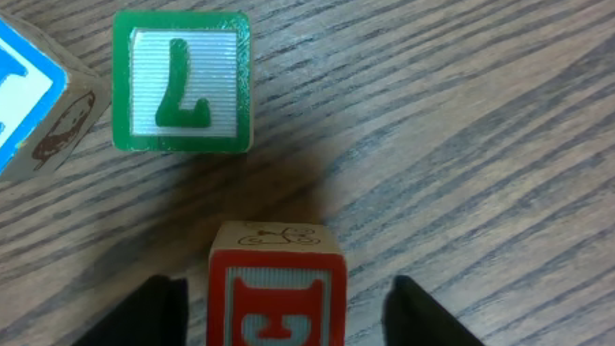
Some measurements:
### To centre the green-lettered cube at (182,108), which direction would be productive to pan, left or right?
left

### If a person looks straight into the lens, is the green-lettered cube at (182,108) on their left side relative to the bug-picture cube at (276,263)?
no

